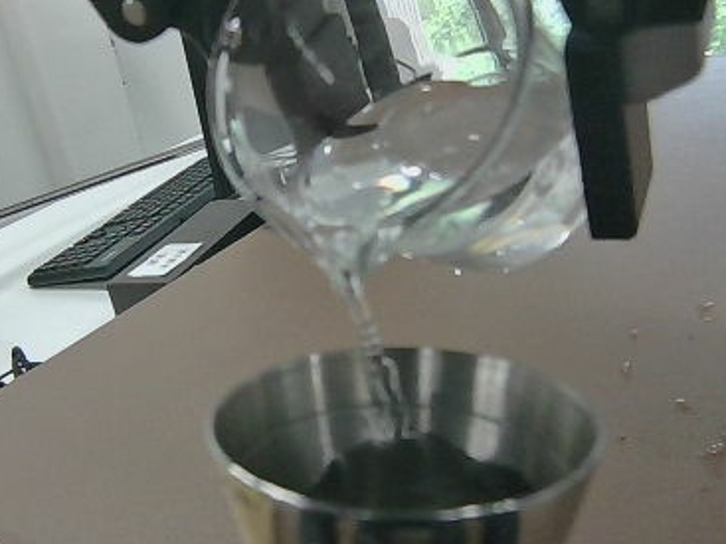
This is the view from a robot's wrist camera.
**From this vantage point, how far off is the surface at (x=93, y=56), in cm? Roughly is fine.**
233 centimetres

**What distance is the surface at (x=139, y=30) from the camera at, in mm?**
166 millimetres

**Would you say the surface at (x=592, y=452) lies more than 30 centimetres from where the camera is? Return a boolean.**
false

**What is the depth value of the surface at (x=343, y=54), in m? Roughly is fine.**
0.15 metres

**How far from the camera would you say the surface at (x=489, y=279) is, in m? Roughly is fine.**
0.70 metres

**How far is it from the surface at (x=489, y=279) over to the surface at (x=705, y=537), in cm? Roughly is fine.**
31 centimetres

